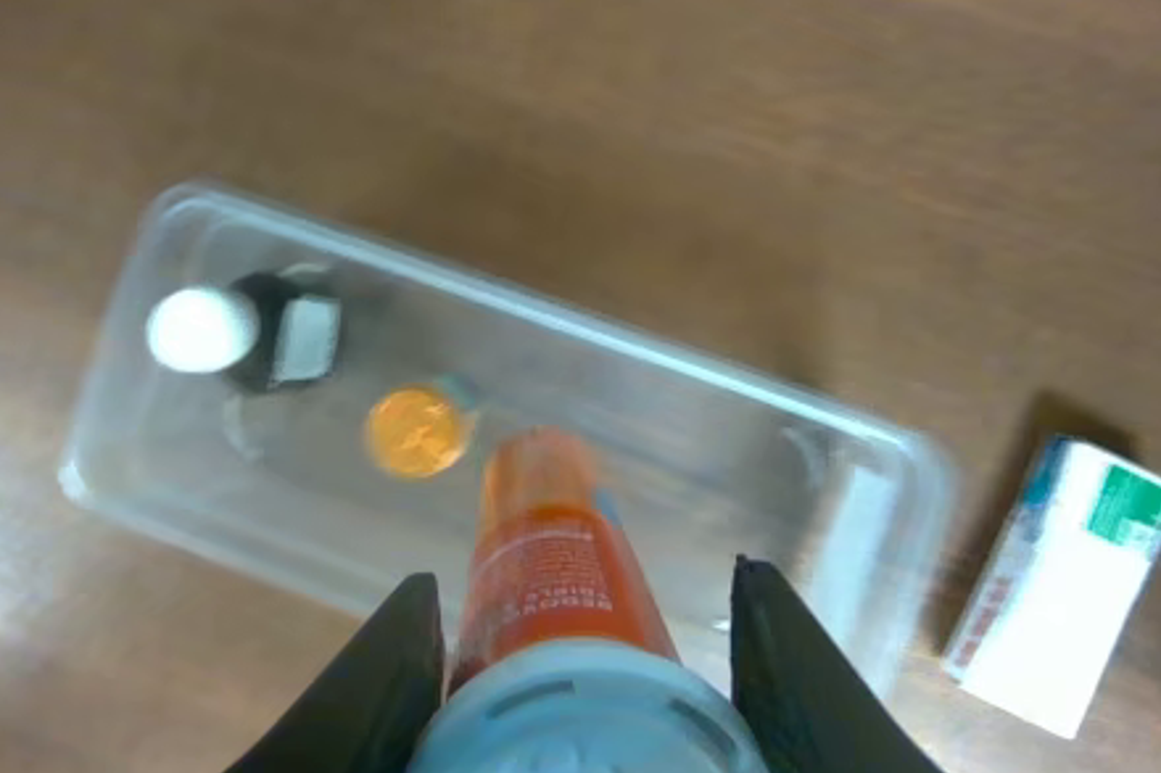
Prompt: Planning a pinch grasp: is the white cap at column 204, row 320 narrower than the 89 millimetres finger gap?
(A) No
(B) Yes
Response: B

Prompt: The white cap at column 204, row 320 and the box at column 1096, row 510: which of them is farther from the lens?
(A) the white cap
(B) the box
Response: B

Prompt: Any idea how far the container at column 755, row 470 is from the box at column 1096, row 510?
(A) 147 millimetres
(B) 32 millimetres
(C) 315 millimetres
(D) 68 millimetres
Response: A

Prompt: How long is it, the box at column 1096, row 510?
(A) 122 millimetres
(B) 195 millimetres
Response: A

